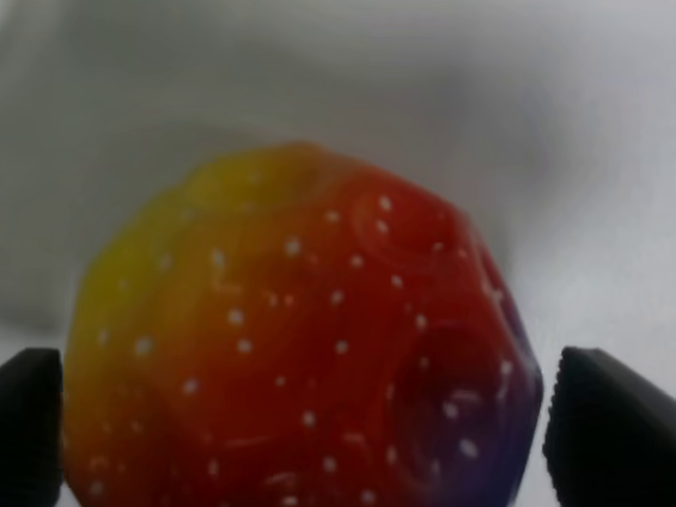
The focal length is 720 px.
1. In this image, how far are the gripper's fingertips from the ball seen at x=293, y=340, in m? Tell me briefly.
The gap is 0.043 meters.
